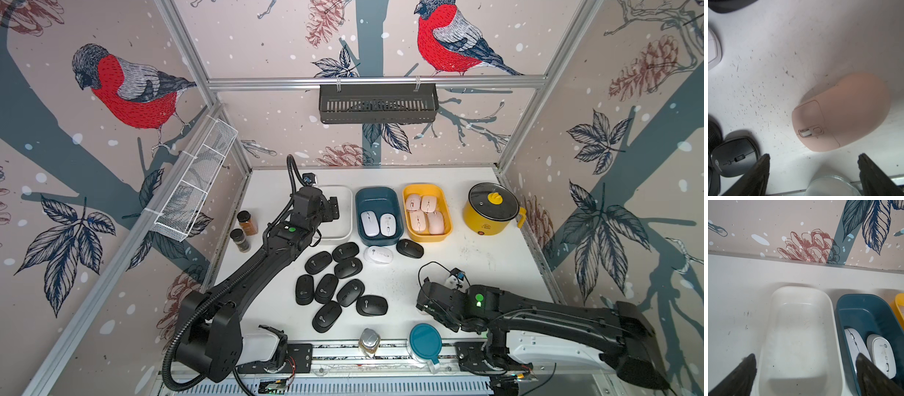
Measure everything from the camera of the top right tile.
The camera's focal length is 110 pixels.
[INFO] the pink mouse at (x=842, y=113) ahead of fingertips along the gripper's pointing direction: 0.02 metres.
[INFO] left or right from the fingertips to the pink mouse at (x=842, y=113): Right.
